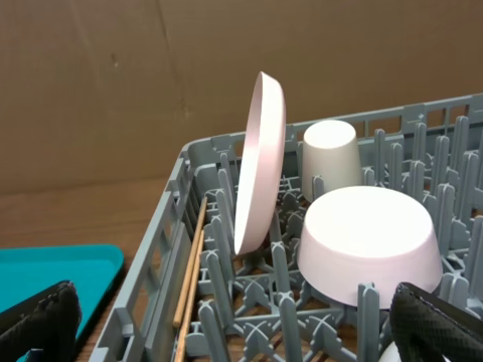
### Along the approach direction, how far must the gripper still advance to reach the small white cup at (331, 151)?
26.0 cm

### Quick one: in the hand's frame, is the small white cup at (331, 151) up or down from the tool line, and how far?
4.7 cm down

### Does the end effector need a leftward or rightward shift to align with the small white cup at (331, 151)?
right

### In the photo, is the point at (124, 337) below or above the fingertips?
below

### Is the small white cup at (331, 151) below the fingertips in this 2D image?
no

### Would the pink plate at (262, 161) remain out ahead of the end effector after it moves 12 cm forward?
yes

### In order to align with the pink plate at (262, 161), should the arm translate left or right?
right

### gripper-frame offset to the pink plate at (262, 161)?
2.1 cm right, 2.1 cm down and 16.4 cm forward

